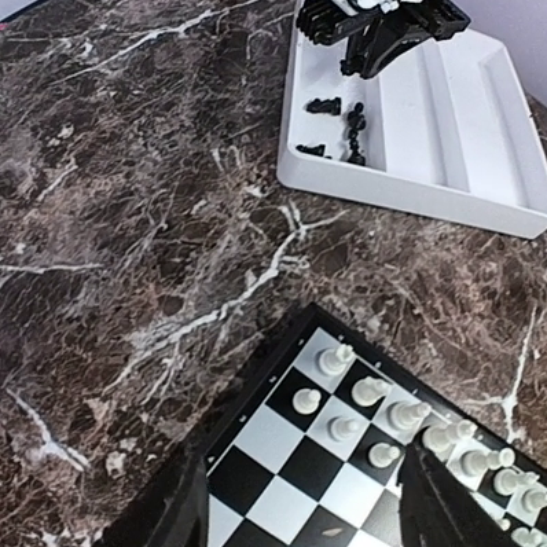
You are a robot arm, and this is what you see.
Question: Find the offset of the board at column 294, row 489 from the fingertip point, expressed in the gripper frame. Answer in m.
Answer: Left 0.002m, down 0.158m, forward 0.102m.

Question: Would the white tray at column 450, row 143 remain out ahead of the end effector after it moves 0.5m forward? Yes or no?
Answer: No.

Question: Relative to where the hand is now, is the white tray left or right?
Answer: Right.

